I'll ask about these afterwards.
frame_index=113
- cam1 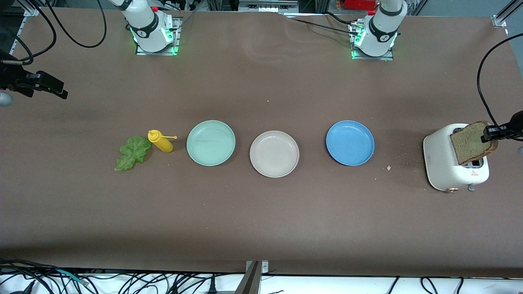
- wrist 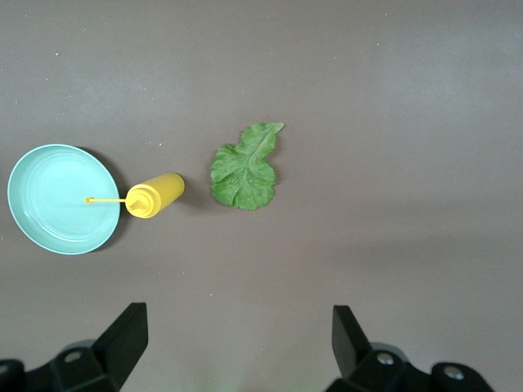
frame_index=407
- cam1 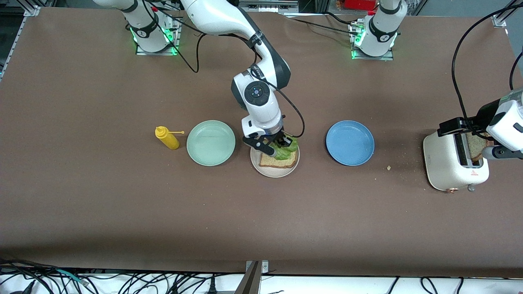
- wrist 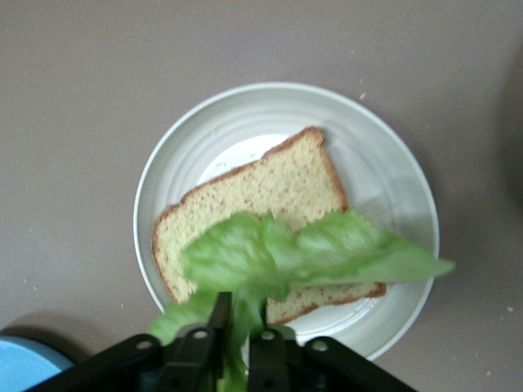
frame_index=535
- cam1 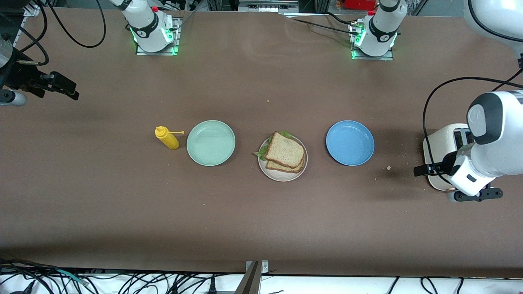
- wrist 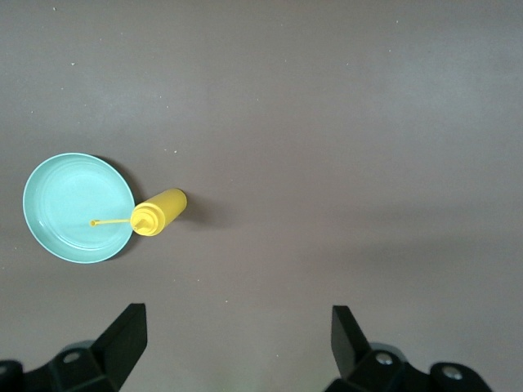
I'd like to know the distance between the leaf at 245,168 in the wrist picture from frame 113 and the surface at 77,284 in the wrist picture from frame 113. about 0.40 meters
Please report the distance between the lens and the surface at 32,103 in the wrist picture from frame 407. about 0.26 meters
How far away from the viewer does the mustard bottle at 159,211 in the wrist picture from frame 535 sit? about 0.43 meters
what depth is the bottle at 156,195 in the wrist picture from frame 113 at about 0.43 meters
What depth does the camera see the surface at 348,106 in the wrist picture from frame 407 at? about 0.18 meters
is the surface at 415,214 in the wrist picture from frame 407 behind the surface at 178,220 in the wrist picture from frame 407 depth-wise no
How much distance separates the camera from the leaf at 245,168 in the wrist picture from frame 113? about 0.54 meters
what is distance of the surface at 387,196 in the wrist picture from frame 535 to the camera about 0.56 meters
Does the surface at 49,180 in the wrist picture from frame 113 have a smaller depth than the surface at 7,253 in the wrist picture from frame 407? no
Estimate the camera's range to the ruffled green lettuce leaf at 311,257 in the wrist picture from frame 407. about 0.16 meters
